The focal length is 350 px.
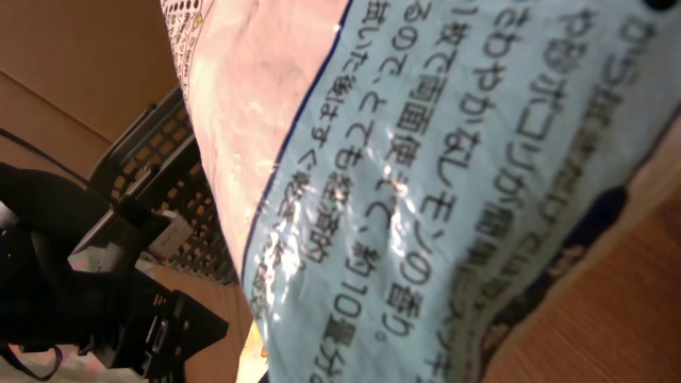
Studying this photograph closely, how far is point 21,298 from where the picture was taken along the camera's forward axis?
22.8cm

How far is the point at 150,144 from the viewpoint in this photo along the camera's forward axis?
647 mm

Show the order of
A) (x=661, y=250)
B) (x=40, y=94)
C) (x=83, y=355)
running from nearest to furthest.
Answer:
(x=83, y=355) < (x=661, y=250) < (x=40, y=94)

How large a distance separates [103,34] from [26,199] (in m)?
0.576

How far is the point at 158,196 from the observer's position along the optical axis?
0.426m

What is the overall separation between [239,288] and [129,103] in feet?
1.472

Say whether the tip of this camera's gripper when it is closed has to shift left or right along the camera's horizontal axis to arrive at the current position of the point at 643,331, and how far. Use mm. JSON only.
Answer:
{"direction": "right", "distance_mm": 263}

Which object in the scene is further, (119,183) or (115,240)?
(119,183)

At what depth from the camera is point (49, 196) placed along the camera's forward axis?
21.8 centimetres

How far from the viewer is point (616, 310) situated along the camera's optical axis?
312 millimetres

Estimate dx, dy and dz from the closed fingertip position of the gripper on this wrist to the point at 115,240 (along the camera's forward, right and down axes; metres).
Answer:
(0.199, -0.190, 0.009)

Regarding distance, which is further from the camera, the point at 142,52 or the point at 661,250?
the point at 142,52

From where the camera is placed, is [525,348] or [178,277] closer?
[525,348]

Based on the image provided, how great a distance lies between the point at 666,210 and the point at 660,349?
134mm

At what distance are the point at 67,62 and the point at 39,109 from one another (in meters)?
0.108

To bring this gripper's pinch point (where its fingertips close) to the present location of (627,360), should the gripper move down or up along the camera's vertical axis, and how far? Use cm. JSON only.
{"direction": "down", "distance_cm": 10.9}

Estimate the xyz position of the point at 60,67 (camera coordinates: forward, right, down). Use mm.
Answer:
(638, -517, -229)

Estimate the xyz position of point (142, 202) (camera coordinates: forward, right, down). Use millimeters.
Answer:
(413, -235, 15)

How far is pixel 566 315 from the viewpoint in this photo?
1.085 ft

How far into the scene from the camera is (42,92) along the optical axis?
64.4cm

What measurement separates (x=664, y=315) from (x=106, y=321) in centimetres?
46.3

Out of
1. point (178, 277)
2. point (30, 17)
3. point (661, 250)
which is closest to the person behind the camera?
point (661, 250)

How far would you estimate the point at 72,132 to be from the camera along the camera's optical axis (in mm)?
694

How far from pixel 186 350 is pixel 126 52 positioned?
2.034 ft

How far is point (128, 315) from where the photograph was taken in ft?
0.897

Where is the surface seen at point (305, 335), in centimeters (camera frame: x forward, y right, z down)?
(6.5, -0.6, 2.7)

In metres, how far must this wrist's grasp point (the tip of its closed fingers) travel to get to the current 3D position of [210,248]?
0.457
